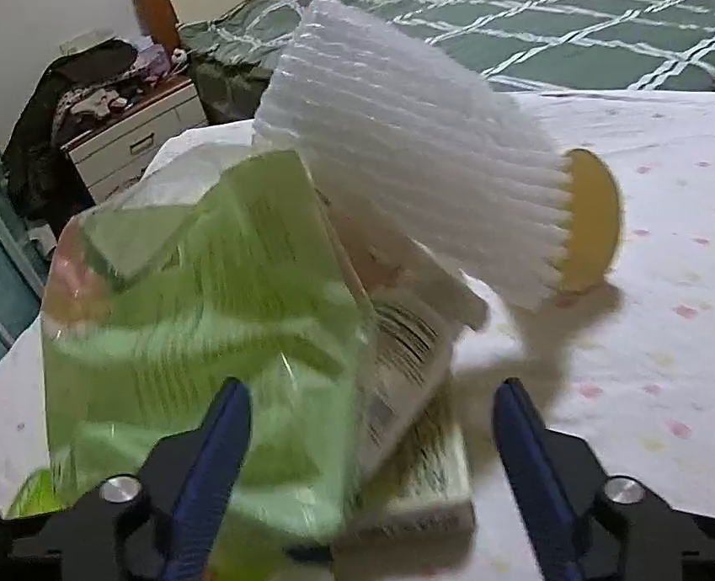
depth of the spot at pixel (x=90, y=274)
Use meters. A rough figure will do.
0.19 meters

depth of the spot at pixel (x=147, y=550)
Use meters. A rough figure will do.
0.07 meters

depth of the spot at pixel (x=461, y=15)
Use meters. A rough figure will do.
1.42 meters

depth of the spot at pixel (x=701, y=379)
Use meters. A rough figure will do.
0.21 meters

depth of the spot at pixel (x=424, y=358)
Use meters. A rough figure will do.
0.19 meters

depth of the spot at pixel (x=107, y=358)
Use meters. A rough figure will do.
0.17 meters

